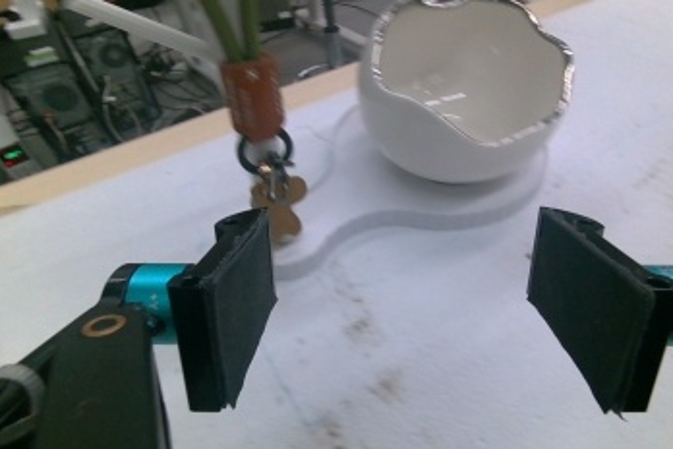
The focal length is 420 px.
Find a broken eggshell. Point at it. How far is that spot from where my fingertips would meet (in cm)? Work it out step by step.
Where the fingertips would meet: at (401, 260), depth ~ 11.4 cm
Broken eggshell: at (468, 88), depth ~ 32.4 cm
Forward = object depth - fingertip depth = 32.4 - 11.4 = 21.0 cm
Right of the fingertips ~ 7.0 cm
Down from the fingertips ~ -11.9 cm
Straight-line distance = sqrt(forward**2 + right**2 + down**2) = sqrt(21.0**2 + 7.0**2 + (-11.9)**2) = 25.1 cm
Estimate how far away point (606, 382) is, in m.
0.079
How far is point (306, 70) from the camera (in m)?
1.766
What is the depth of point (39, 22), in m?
1.237
